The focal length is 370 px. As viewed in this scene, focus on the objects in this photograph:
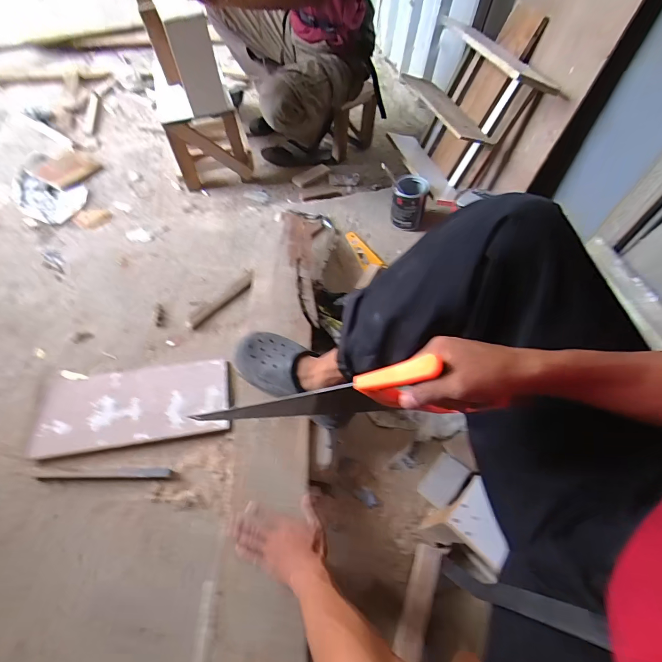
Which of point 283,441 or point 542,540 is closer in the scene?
point 542,540

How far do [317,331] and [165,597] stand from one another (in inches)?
22.59

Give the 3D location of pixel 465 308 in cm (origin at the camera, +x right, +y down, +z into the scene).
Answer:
(15.3, -2.5, 42.2)

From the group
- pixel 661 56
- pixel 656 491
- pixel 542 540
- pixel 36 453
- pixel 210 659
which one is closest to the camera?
pixel 656 491

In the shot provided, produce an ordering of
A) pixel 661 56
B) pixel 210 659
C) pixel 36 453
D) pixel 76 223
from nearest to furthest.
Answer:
pixel 210 659, pixel 36 453, pixel 661 56, pixel 76 223

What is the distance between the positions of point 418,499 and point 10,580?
73.9 cm

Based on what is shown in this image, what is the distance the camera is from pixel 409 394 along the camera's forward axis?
0.37m

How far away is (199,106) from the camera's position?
106.3 cm

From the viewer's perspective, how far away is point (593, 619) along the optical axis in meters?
0.34

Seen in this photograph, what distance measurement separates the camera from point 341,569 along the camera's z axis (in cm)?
67.5

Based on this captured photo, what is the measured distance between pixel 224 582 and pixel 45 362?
653 mm

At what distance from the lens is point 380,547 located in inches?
27.26

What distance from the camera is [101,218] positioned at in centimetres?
117.5

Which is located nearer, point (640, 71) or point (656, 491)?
point (656, 491)

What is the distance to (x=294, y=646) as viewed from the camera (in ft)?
1.78

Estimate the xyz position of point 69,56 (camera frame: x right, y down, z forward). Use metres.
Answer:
(-1.192, -1.252, 1.693)

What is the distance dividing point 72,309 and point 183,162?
0.60m

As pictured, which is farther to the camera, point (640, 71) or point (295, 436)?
point (640, 71)

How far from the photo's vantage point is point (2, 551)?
26.10 inches

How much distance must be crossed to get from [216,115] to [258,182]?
28.5 cm

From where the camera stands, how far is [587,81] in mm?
906

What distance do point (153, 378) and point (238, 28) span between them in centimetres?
118.8

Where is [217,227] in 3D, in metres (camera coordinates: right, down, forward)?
(-0.351, -0.320, 1.150)
